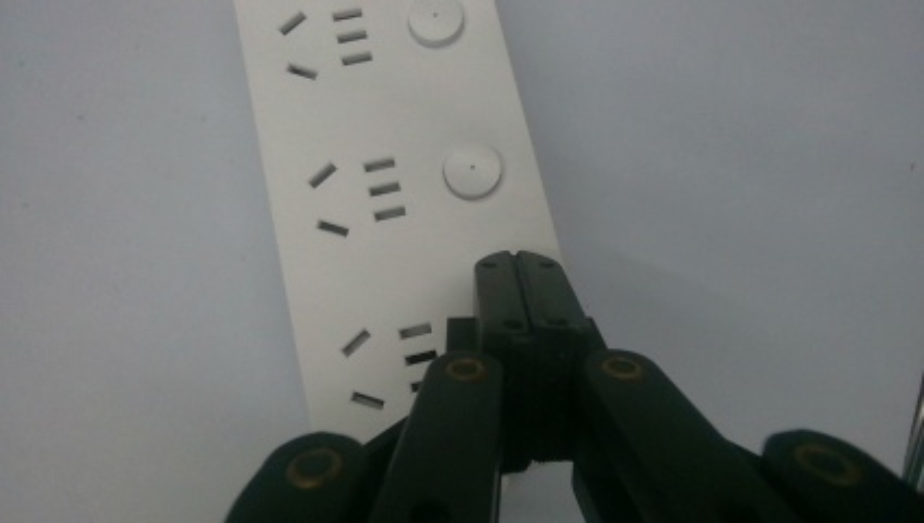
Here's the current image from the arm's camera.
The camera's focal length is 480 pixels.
Operator: 2.8 cm: is the white round button at (473,168) wider than that? True or false?
Robot: False
Operator: How far is the power strip at (402,171) located from the white round button at (473,168)? Round it.
Robot: About 2 cm
Operator: What's the camera depth reading for the white round button at (473,168)? Round it.
Robot: About 12 cm
